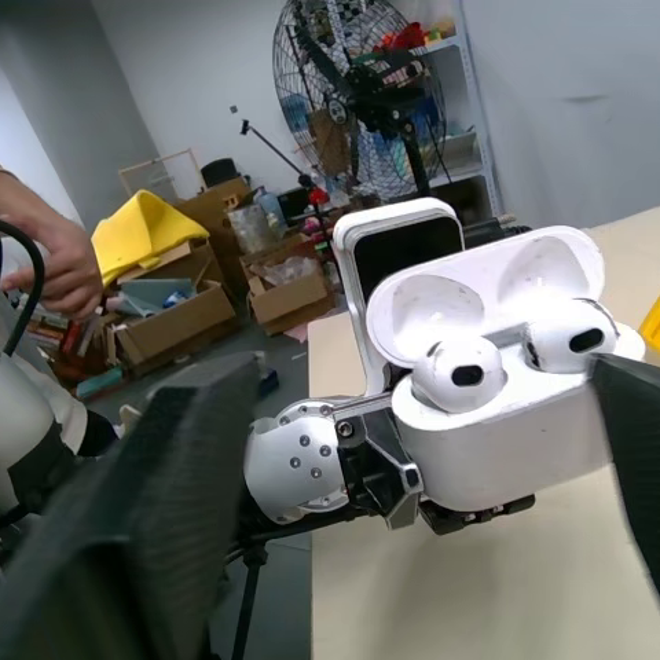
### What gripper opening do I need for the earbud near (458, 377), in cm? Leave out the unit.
2.7

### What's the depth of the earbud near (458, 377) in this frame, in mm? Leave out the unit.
146

